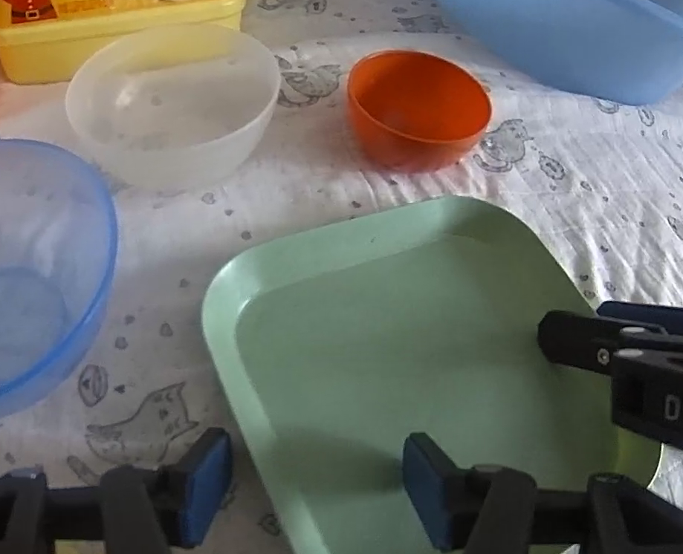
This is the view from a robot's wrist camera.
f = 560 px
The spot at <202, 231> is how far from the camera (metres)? approximately 0.213 metres
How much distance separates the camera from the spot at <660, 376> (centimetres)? approximately 11.4 centimetres
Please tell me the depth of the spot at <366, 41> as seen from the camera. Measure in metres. approximately 0.313 metres
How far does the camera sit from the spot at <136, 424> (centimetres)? approximately 16.3 centimetres
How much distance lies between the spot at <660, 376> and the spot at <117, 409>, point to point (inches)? approximately 6.2 inches
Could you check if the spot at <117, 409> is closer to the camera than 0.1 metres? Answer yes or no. no
